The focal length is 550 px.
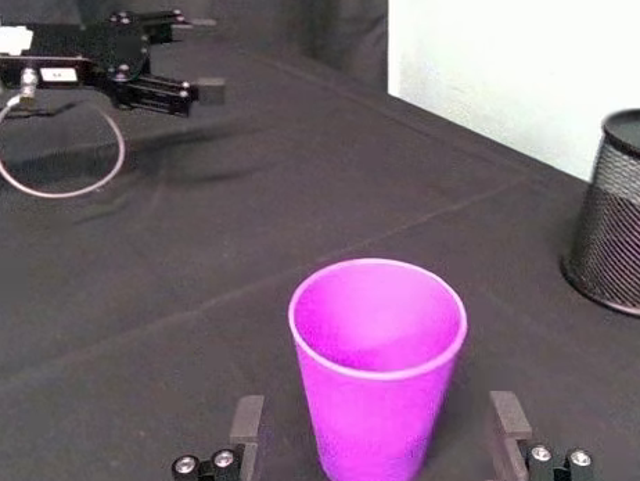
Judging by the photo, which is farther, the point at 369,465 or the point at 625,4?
the point at 625,4

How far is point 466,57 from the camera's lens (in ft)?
2.947

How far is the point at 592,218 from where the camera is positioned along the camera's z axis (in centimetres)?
31.7

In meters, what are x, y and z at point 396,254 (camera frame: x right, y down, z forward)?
(0.053, 0.009, 0.372)

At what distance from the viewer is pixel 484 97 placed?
0.889 meters

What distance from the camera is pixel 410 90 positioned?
3.463 ft

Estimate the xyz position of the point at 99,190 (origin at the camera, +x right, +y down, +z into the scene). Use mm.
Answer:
(-180, -41, 448)

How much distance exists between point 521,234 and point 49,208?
35.7cm

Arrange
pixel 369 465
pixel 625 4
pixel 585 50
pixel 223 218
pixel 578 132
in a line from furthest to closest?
1. pixel 578 132
2. pixel 585 50
3. pixel 625 4
4. pixel 223 218
5. pixel 369 465

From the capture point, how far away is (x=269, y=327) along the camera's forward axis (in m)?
0.312

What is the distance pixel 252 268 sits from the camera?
1.182 ft

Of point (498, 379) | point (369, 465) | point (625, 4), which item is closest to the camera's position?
point (369, 465)

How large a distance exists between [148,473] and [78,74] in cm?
27.2

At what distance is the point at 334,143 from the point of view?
53.0 cm

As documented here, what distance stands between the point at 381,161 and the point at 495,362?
253 millimetres

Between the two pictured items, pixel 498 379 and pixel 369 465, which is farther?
pixel 498 379

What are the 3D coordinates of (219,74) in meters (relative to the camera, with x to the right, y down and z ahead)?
(-0.133, -0.220, 0.724)

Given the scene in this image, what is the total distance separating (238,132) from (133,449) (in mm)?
369

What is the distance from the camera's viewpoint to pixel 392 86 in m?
1.101

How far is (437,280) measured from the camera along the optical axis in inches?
8.22

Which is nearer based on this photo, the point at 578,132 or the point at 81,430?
the point at 81,430

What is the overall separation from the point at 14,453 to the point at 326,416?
0.495ft

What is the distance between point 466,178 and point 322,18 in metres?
0.573
